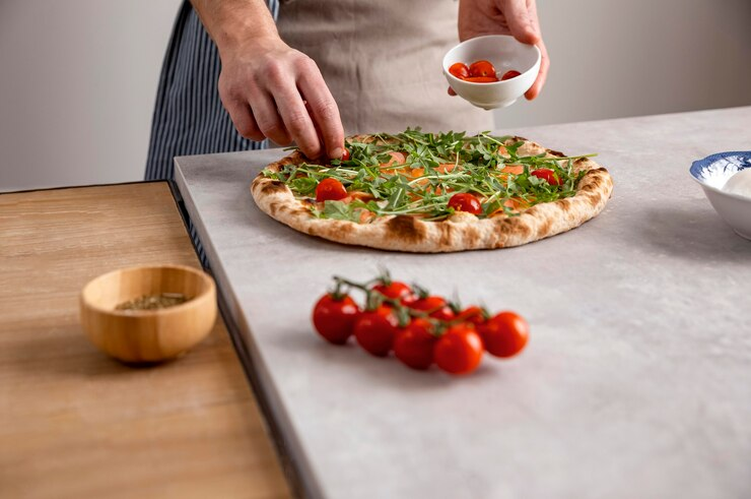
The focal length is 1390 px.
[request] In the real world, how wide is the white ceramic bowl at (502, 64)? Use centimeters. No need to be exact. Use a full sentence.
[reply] The breadth of the white ceramic bowl at (502, 64) is about 10 cm.
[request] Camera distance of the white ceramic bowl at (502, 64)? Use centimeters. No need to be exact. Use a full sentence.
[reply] The white ceramic bowl at (502, 64) appears at a camera distance of 143 cm.
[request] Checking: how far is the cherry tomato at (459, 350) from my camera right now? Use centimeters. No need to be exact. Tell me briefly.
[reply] The depth of the cherry tomato at (459, 350) is 89 cm.
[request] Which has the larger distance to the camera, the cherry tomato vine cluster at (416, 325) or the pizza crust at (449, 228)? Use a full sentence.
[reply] Given the cherry tomato vine cluster at (416, 325) and the pizza crust at (449, 228), the farther one from the lens is the pizza crust.
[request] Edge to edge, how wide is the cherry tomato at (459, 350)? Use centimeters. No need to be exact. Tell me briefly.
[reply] The width of the cherry tomato at (459, 350) is 3 cm.
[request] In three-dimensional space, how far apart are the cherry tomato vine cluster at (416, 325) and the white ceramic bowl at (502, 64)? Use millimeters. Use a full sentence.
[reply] Going straight from the cherry tomato vine cluster at (416, 325) to the white ceramic bowl at (502, 64) covers 575 mm.
